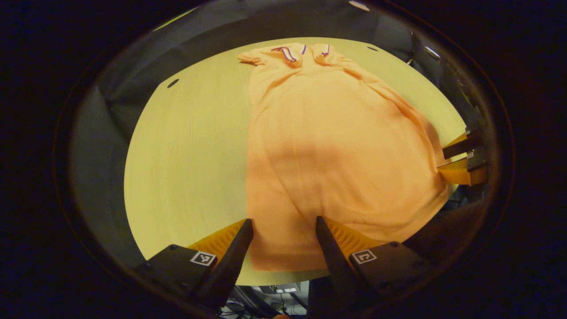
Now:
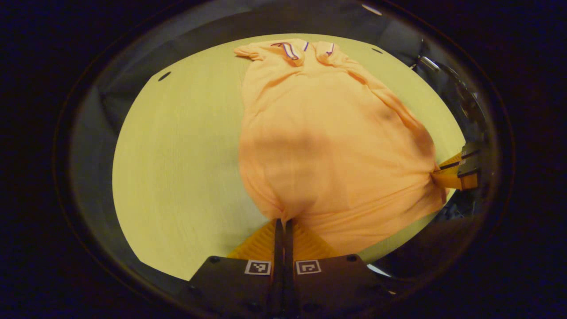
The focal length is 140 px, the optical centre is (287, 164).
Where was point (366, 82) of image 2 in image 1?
[361, 77]
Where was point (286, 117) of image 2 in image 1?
[290, 112]
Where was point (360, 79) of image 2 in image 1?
[356, 76]
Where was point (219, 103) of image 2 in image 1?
[228, 104]
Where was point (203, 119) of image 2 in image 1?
[214, 119]
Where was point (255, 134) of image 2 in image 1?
[262, 128]
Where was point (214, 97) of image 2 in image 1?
[223, 100]
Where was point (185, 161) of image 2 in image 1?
[197, 156]
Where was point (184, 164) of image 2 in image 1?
[196, 159]
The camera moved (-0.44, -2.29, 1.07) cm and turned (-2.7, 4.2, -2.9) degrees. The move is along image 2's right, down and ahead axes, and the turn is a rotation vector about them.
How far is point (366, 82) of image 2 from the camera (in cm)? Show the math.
Same point in image 1: (361, 77)
Lens distortion: too large to triangulate
Depth by eye: about 20.2 cm
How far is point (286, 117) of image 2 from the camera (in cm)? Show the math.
Same point in image 1: (290, 112)
Lens distortion: too large to triangulate
Depth by eye: about 17.2 cm
